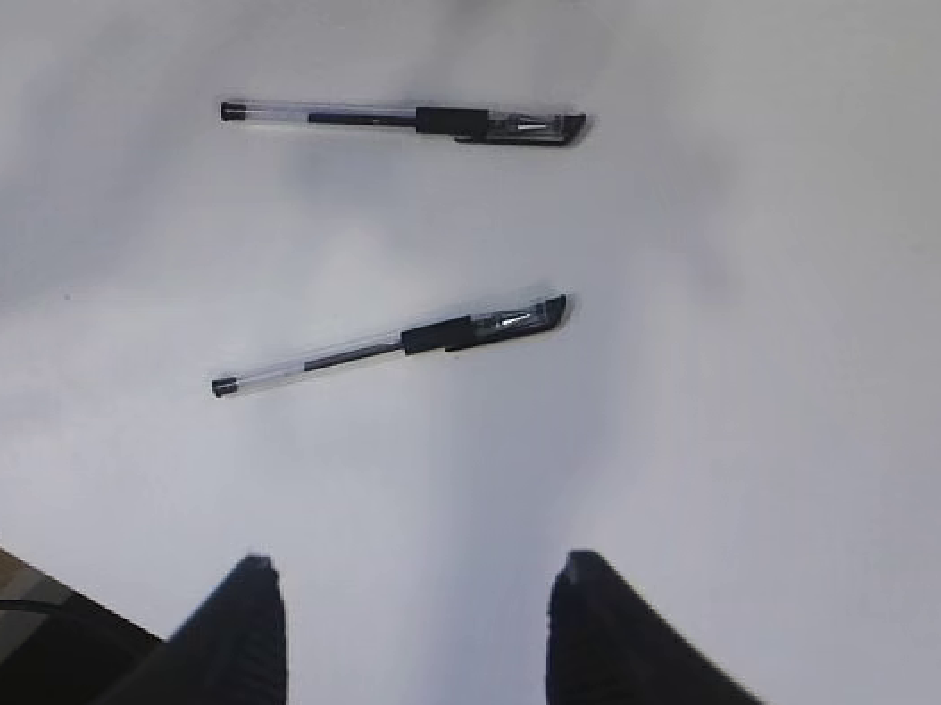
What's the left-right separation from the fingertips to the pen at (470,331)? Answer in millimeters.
right 28 millimeters
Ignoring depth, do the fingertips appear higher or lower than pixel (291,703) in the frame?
higher
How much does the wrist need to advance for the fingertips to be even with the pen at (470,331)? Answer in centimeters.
23.3 centimeters
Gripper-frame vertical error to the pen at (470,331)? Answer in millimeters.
down 50 millimeters
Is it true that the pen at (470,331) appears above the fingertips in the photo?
yes
